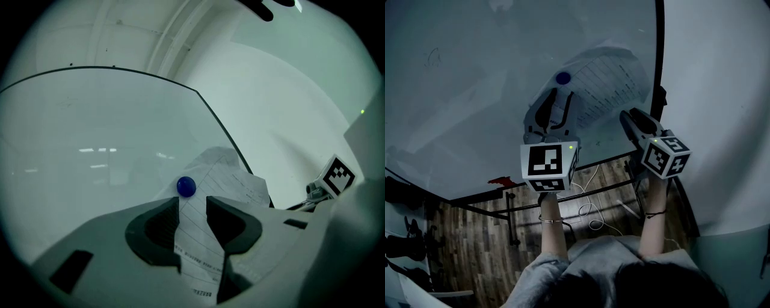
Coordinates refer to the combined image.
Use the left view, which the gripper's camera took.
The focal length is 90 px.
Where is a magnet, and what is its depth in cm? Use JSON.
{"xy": [186, 186], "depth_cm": 11.9}
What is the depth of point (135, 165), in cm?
10.8
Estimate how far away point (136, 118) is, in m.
0.15
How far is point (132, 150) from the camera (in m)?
0.12
